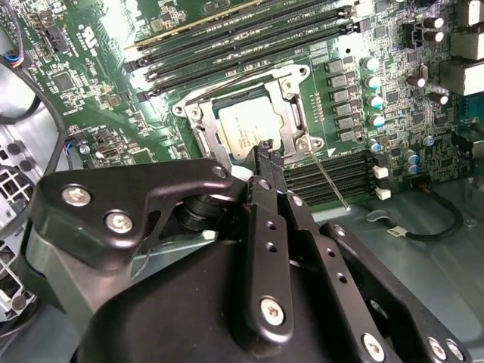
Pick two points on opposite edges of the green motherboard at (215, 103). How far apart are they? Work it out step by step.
Physical size ≈ 30.2 cm
Opposite edges: (54, 103), (460, 103)
Apparent size = 460 − 54 = 406 px
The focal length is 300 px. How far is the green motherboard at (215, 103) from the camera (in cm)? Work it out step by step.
Distance from the camera = focal length × physical size ÷ apparent size = 300 × 30.2 ÷ 406 = 22.3 cm
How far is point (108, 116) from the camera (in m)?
0.23
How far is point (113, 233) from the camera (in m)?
0.07
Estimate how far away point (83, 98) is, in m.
0.22
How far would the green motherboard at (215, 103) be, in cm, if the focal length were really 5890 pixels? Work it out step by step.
Distance from the camera = focal length × physical size ÷ apparent size = 5890 × 30.2 ÷ 406 = 438.1 cm
